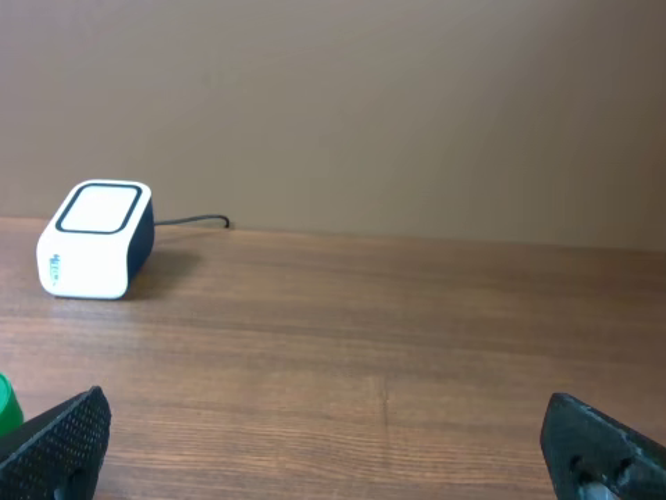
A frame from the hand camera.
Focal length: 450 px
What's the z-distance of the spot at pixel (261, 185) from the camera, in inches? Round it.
around 24 inches

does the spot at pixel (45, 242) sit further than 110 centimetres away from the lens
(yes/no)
no

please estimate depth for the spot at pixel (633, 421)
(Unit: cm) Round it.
around 35 centimetres

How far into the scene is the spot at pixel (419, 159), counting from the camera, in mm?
around 593 millimetres

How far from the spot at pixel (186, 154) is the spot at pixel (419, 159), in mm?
around 307 millimetres

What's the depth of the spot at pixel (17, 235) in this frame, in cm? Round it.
around 57 centimetres

